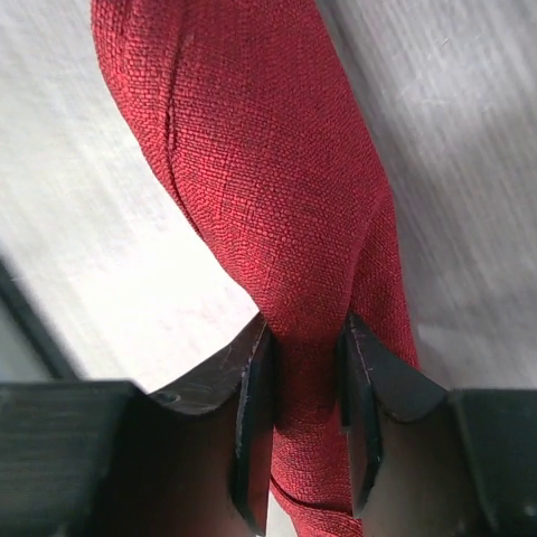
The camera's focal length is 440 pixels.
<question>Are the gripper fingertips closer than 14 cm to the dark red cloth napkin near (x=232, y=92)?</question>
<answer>Yes</answer>
